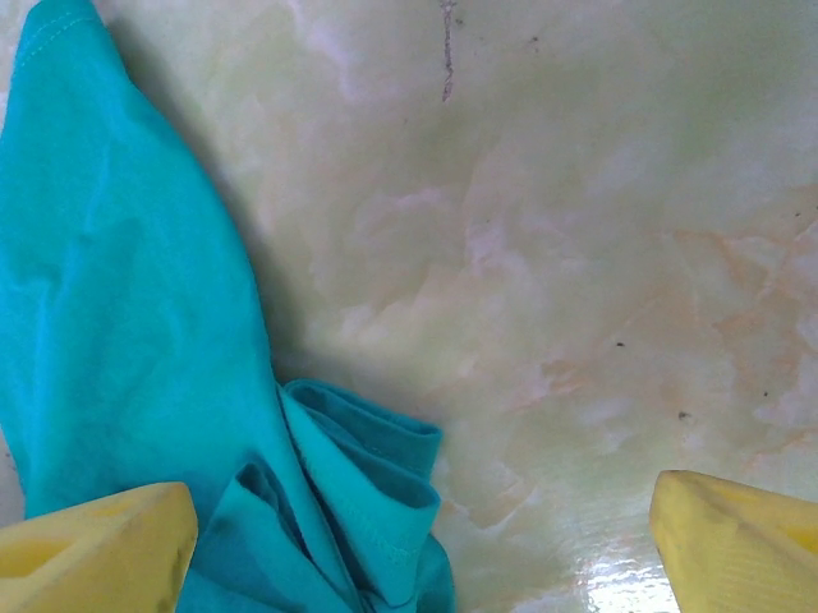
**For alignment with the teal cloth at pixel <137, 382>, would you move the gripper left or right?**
Left.

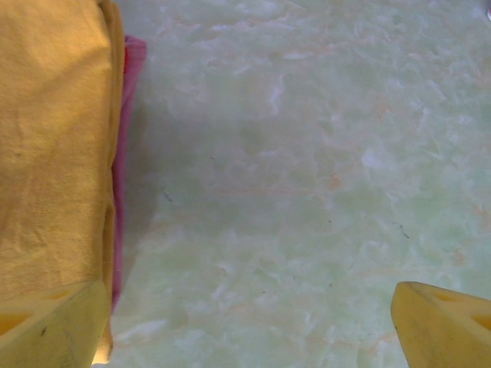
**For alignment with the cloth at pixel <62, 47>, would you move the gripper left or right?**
Left.

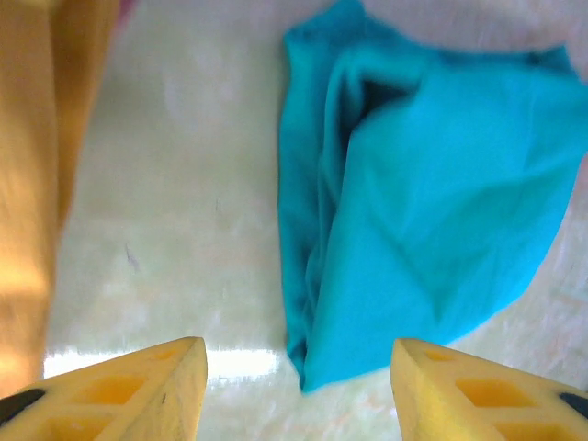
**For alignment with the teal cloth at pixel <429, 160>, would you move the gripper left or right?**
Right.

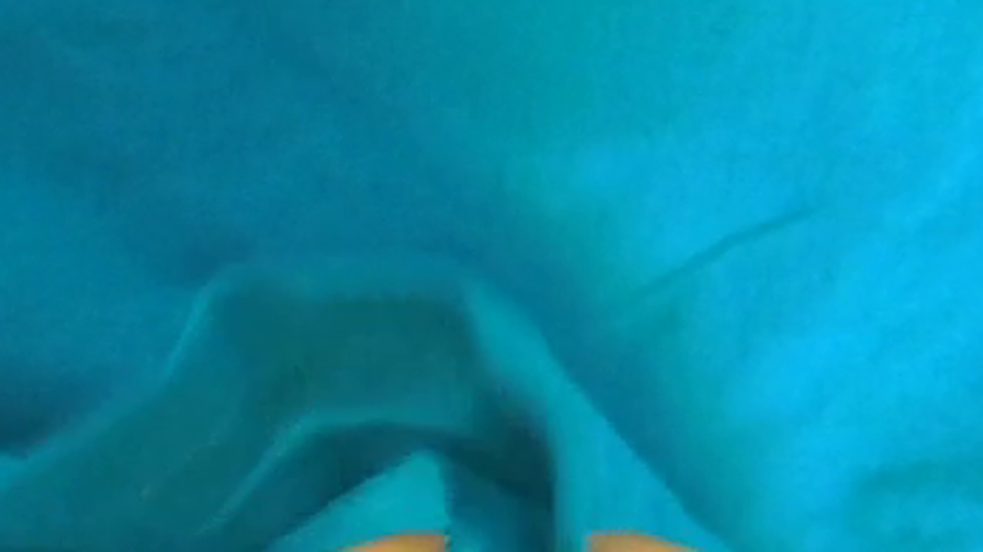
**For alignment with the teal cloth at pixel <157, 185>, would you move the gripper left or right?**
Left.

